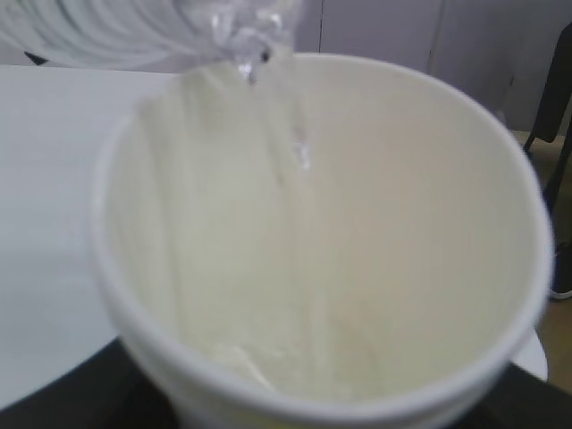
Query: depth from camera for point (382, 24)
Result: approximately 134 cm
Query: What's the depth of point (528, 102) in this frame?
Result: approximately 157 cm
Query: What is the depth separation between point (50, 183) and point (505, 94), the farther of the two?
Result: approximately 117 cm
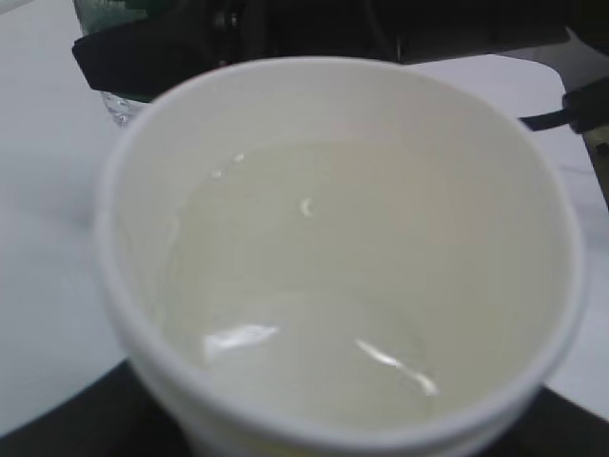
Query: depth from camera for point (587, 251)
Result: approximately 30 cm
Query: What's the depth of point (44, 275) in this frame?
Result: approximately 25 cm
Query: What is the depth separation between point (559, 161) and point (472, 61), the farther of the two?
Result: approximately 14 cm
